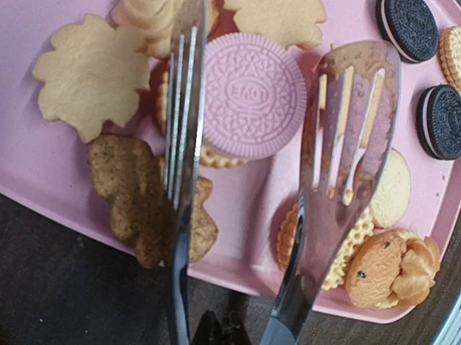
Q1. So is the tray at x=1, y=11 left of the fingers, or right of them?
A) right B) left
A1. B

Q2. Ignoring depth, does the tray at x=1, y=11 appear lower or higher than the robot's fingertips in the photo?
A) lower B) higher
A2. B

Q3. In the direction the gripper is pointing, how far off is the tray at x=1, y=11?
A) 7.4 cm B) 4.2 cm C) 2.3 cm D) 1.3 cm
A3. B

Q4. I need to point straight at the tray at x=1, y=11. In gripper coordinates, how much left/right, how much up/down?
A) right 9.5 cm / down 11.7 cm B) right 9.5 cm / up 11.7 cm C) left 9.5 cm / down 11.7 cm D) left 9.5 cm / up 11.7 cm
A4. D

